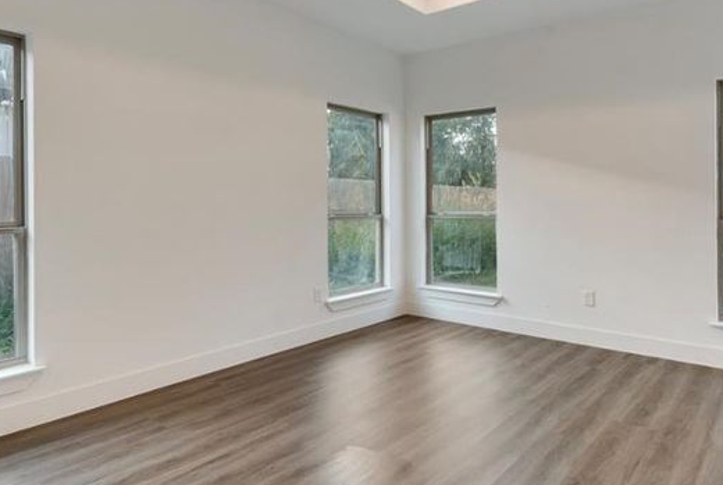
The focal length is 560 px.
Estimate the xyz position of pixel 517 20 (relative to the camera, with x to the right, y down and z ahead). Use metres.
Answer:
(1.31, -1.86, 4.42)

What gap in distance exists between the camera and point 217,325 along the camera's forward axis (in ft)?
13.3

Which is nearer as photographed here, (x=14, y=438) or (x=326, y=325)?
(x=14, y=438)

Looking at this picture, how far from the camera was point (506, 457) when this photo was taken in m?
2.68

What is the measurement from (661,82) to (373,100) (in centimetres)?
247

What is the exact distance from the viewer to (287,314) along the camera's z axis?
14.8ft

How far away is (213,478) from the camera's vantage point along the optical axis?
2608mm

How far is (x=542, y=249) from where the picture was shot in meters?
4.70

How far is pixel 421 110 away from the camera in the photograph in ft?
17.8

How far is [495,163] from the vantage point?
5.00 metres

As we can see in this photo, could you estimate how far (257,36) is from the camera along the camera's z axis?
4.15 metres

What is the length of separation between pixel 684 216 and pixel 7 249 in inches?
170

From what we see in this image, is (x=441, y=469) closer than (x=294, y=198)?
Yes

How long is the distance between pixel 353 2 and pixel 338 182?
157 cm

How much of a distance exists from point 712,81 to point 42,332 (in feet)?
15.0

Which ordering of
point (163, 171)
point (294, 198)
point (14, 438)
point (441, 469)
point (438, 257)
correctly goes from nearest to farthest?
point (441, 469), point (14, 438), point (163, 171), point (294, 198), point (438, 257)

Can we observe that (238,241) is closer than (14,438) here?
No

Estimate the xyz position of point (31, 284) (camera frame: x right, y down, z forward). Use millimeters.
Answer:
(-1759, 208, 3167)

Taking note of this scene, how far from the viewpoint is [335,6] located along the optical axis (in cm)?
422

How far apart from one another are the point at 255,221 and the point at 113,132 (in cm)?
119

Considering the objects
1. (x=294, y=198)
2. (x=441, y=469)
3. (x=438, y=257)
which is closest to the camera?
(x=441, y=469)

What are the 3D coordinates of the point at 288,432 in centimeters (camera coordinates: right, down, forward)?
(-37, 98, 302)

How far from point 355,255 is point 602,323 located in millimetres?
2230
